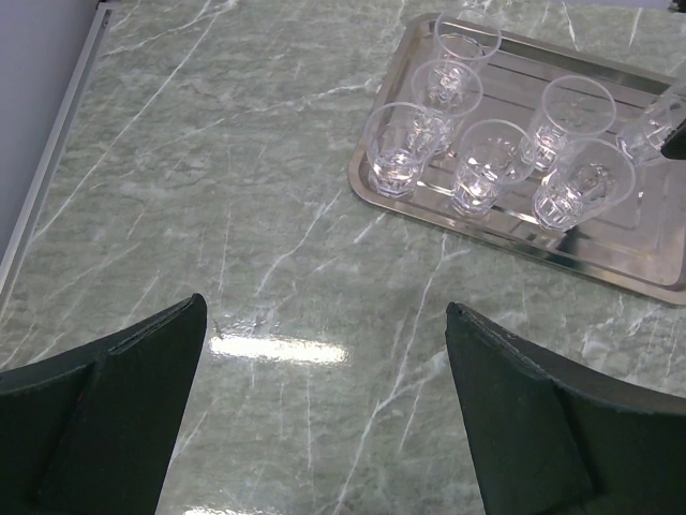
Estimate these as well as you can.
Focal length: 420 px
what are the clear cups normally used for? holding drinks
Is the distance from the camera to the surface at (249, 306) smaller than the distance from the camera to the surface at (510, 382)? No
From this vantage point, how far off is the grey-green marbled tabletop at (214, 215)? 40.7 centimeters
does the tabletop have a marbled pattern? yes, it has pale veins running through it.
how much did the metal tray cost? can't tell from the photo
